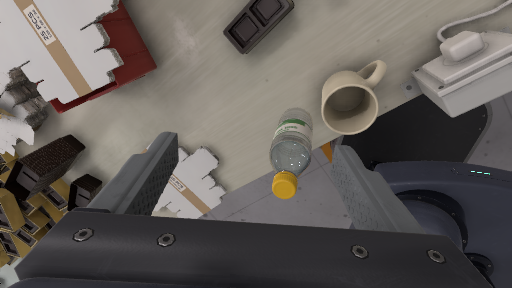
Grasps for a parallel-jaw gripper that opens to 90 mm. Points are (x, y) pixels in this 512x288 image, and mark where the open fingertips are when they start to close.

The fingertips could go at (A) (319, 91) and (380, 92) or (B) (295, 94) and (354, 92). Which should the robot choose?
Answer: A

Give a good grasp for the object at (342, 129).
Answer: [[320, 91], [380, 98]]

